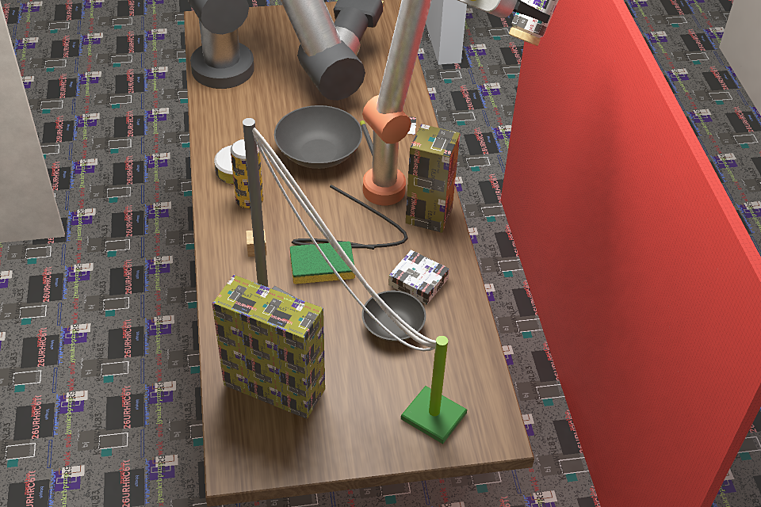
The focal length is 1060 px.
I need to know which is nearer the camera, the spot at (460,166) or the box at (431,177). I'd say the box at (431,177).
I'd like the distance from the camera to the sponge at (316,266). About 1.88 m.
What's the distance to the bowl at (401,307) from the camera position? The depth is 1.84 m.
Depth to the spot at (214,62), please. Approximately 2.23 m.
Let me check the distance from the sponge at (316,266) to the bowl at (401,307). Straight line: 0.17 m.
